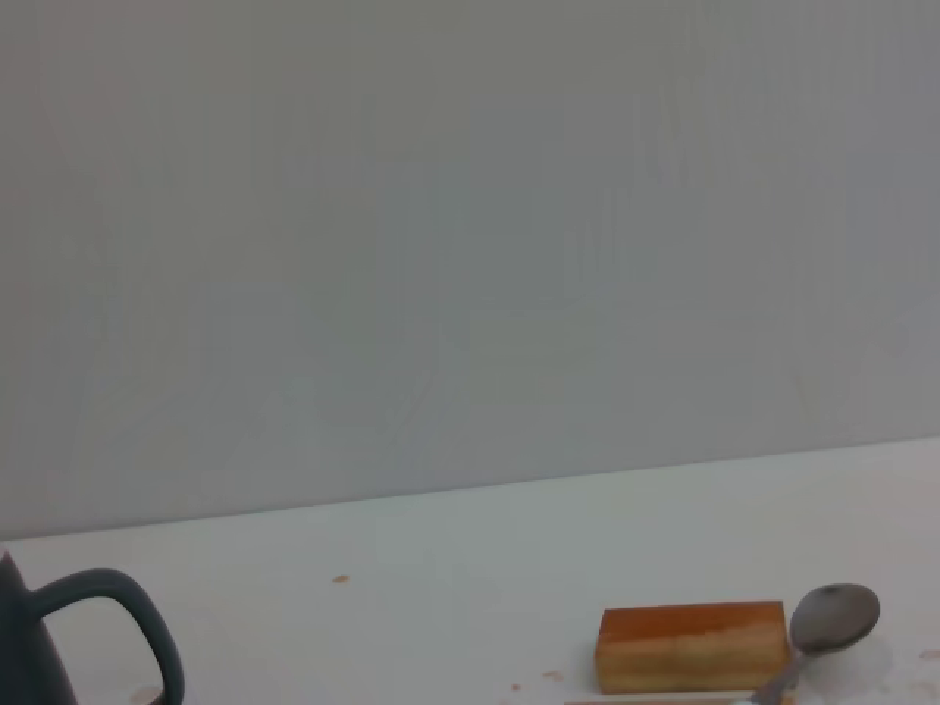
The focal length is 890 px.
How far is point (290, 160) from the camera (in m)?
0.498
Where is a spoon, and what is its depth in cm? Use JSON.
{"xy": [837, 616], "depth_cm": 27.2}
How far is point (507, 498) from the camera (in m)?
0.499
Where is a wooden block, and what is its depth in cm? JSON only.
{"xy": [673, 646], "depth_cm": 28.6}
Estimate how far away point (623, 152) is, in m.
0.458
